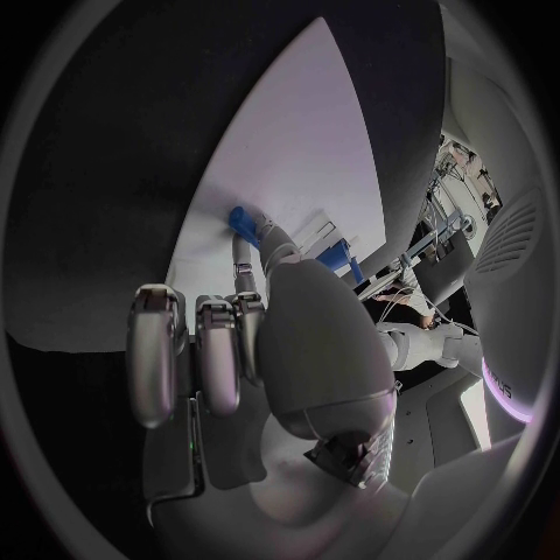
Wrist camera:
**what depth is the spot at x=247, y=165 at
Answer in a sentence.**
As far as I can tell, the spot at x=247, y=165 is 8.7cm from the camera.

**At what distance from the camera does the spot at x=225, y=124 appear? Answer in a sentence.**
Seen from the camera, the spot at x=225, y=124 lies at a depth of 6.7cm.

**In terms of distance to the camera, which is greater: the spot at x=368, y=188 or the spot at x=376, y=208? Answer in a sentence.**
Between the spot at x=376, y=208 and the spot at x=368, y=188, the one that lies farther from the camera is the spot at x=376, y=208.

